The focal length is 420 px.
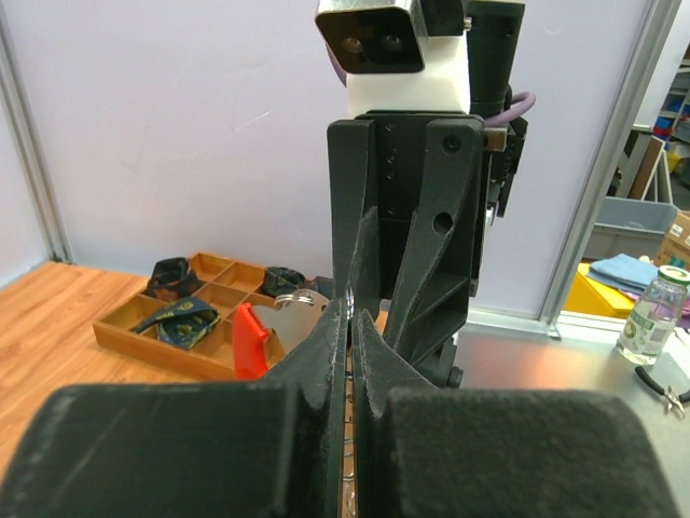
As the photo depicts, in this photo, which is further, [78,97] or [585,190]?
[78,97]

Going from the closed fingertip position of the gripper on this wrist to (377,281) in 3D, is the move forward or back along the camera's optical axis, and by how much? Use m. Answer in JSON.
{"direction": "forward", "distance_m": 0.067}

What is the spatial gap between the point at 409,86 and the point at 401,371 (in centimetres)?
15.2

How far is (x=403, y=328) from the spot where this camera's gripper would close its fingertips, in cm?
3.2

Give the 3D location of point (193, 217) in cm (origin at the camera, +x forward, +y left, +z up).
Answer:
(82.8, 31.2, 8.9)

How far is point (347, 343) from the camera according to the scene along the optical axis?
107 millimetres

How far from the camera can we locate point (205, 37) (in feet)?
2.201

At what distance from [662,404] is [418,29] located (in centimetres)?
72.4

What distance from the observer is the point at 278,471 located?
1.30 inches

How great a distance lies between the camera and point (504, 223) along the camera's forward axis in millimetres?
748

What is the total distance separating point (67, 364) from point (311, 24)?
24.77 inches

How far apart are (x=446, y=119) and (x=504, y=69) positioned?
0.082 m

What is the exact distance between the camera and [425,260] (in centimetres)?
17.7

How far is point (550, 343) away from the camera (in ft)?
2.480

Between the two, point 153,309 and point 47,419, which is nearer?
point 47,419

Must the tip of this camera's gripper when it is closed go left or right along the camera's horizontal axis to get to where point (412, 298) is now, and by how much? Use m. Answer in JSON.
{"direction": "right", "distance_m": 0.026}

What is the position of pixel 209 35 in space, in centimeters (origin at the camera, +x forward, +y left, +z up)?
(66.9, 22.8, 36.5)

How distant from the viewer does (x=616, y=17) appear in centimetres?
58.6

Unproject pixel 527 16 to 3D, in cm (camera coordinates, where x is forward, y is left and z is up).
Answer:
(60.1, -25.4, 35.5)

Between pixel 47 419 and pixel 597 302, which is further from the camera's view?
pixel 597 302

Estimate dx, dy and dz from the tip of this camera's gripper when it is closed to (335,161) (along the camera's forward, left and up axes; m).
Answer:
(0.045, 0.007, 0.065)

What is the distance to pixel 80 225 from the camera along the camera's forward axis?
2.866 feet

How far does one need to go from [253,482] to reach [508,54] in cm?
25.8

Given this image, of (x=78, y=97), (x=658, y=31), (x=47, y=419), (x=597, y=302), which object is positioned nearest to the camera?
(x=47, y=419)

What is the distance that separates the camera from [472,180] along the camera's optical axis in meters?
0.183

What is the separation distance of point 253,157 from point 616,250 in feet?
5.910

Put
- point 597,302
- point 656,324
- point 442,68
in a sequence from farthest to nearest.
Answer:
point 597,302 → point 656,324 → point 442,68
